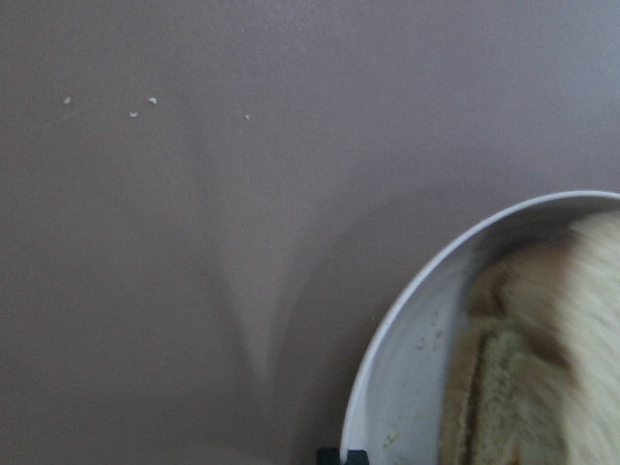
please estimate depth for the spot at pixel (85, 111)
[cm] 15.9 centimeters
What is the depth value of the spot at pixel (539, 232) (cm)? 19.0 centimeters
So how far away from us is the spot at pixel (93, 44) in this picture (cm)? 16.2 centimeters
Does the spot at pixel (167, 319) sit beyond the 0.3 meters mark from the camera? no
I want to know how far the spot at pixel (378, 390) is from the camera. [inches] 6.7 inches
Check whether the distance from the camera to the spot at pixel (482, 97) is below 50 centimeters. yes
